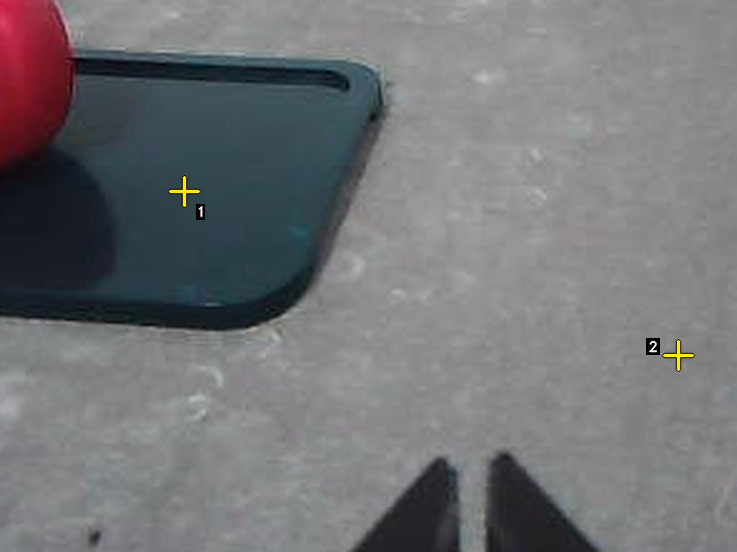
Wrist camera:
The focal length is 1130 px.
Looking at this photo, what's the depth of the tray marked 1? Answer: 38.9 cm
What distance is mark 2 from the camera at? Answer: 31.2 cm
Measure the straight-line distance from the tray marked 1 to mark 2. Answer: 17.5 cm
